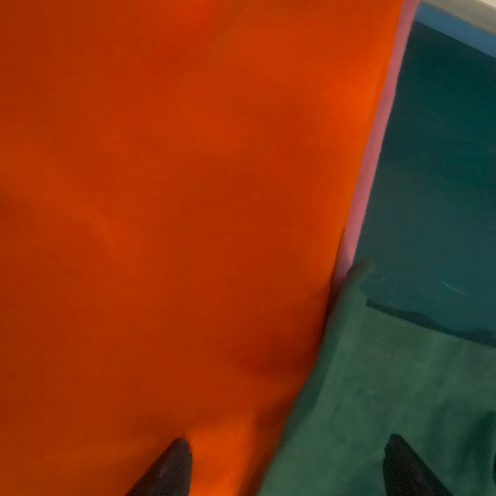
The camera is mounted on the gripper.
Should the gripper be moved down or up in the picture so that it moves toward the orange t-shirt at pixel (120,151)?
up

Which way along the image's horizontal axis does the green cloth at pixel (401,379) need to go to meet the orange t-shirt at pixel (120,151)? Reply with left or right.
left

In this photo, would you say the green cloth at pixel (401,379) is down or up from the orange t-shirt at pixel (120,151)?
down

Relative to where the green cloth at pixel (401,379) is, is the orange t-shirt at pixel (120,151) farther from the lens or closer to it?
closer

